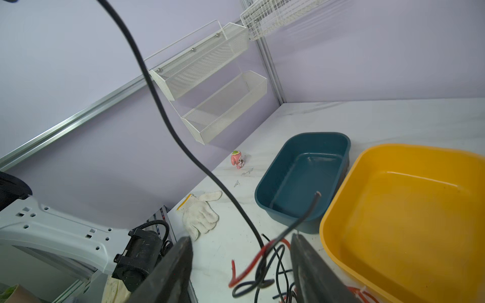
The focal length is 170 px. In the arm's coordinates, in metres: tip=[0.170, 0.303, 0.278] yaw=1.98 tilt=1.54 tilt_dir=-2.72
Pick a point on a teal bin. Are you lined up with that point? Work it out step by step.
Teal bin: pixel (309, 166)
Going straight down, the gripper lands: below the picture
Gap right in the picture: about 0.090 m
Gap up in the picture: about 0.321 m
Picture right, in the arm's axes = (cos(yaw), sin(yaw)) = (cos(1.98), sin(1.98)) = (-0.398, 0.917)
Picture up, in the arm's axes = (-sin(yaw), cos(yaw)) = (-0.917, -0.398)
Move = gap right * picture right + gap up * picture up = 0.090 * (-0.398, 0.917) + 0.321 * (-0.917, -0.398) = (-0.330, -0.045) m
Target = tip + move = (0.170, 0.303) + (-0.330, -0.045) = (-0.160, 0.258) m
Distance to move = sqrt((-0.330)^2 + (-0.045)^2) = 0.333 m
Lined up (within 0.02 m)? 0.333 >= 0.02, so no
